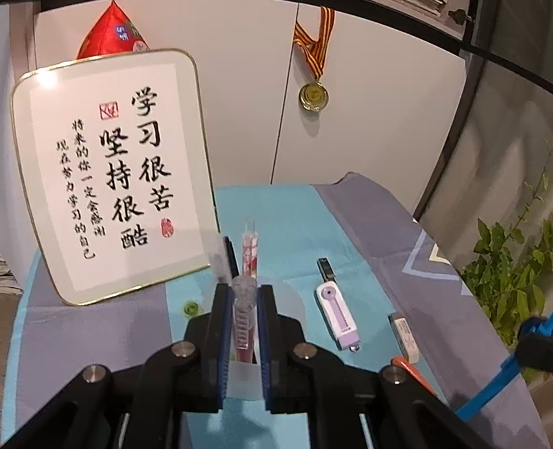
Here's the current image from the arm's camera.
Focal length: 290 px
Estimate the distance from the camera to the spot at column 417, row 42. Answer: 0.542 meters
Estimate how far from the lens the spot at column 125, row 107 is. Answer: 0.232 meters
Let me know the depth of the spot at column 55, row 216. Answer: 0.215 meters
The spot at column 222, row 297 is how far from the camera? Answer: 0.106 meters
